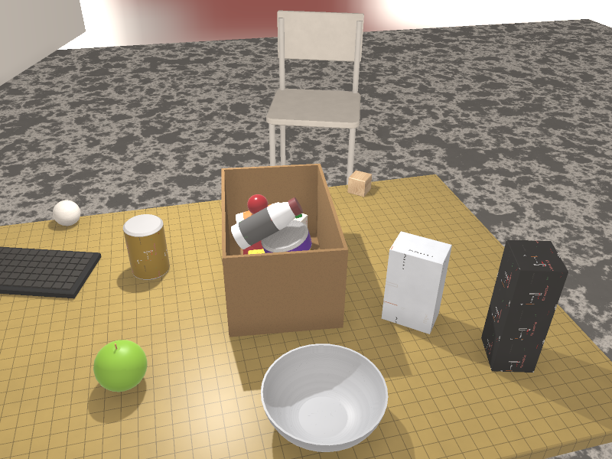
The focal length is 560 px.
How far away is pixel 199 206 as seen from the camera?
1.326 metres

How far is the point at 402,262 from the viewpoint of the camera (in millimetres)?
929

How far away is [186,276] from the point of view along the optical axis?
110.7cm

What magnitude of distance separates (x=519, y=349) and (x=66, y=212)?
943 mm

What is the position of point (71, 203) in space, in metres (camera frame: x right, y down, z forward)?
(-0.513, -0.058, 1.230)

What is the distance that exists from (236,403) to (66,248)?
0.560m

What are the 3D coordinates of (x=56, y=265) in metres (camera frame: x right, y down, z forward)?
(-0.491, 0.070, 1.105)

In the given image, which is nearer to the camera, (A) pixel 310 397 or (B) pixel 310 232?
(A) pixel 310 397

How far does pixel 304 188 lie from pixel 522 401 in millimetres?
571

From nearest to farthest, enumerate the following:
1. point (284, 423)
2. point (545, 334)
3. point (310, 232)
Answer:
point (284, 423), point (545, 334), point (310, 232)

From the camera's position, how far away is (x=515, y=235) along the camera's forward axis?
266.2cm

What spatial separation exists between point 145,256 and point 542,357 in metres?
0.727

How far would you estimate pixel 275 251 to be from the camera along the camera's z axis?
0.951 meters

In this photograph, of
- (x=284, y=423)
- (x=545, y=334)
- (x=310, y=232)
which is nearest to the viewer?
(x=284, y=423)

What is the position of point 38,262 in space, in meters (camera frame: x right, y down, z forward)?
(-0.529, 0.064, 1.112)

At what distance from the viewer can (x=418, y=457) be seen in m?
0.782

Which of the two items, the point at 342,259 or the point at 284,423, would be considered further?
the point at 342,259

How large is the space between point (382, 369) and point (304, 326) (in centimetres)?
15.5

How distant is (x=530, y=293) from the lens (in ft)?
2.690

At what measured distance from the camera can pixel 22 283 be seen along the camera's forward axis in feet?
3.469

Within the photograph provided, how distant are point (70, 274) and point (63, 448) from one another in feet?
1.274

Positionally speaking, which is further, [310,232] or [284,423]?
[310,232]

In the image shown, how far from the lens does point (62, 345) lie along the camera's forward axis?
950 millimetres
